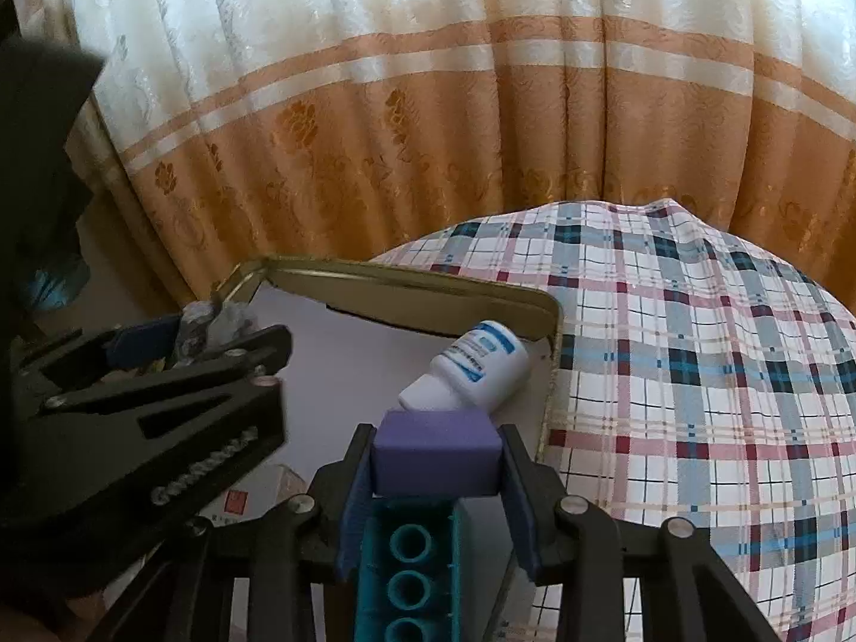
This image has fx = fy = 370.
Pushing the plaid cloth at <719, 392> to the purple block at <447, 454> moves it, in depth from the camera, closer
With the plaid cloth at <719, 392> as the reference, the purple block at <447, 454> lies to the left in the picture.
